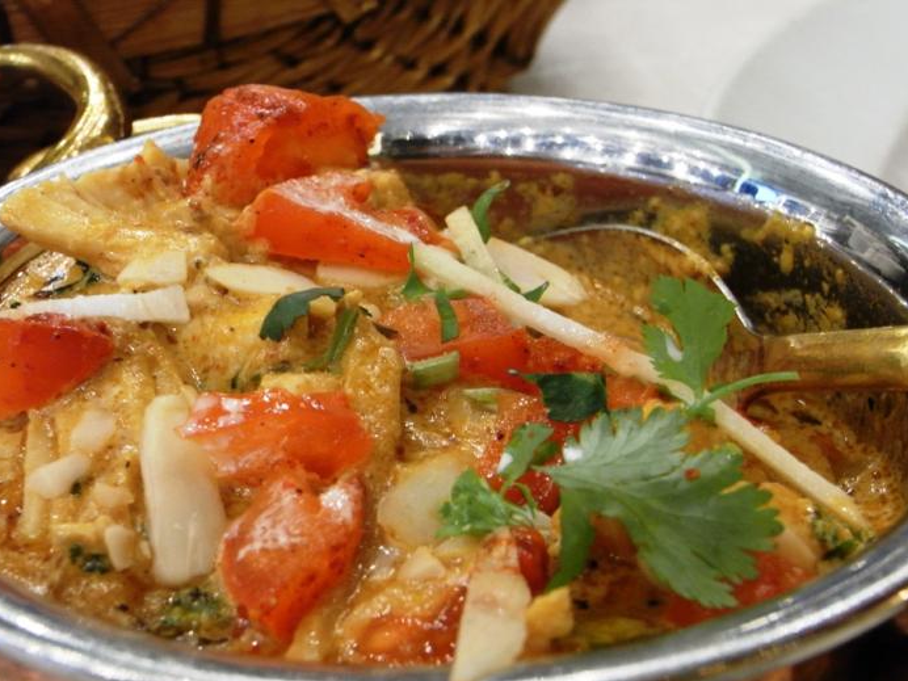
[request] Can I get the width of the fresh green herb garnish seen at 664,503? [cm]
[reply] 2.5
[request] will need to grip the white onion piece seen at 635,370, how wide is it
[cm]
[reply] 0.3
[request] Along the viewing direction, how far away is the fresh green herb garnish seen at 664,503? [cm]
[reply] 21.0
[request] Is the bowl handle seen at 53,70 nearer the camera than the chicken piece seen at 114,215, or is it the reverse?
[reply] chicken piece
[request] How long is the white onion piece seen at 635,370 from one end to the other? [cm]
[reply] 7.0
[request] I'm curious how long the tomato chunk seen at 483,343 is. [cm]
[reply] 3.0
